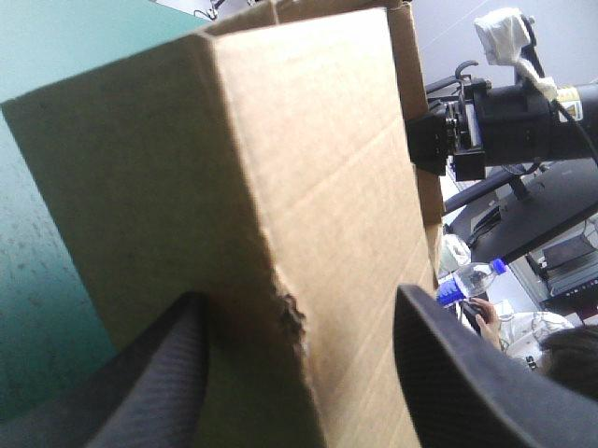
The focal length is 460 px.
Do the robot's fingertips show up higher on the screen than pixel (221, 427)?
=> yes
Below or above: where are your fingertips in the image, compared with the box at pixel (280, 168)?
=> below
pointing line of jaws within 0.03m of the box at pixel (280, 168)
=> no
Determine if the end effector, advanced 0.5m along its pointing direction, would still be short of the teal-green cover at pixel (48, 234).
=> no
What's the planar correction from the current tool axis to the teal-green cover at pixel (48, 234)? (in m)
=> left: 0.184m / down: 0.075m
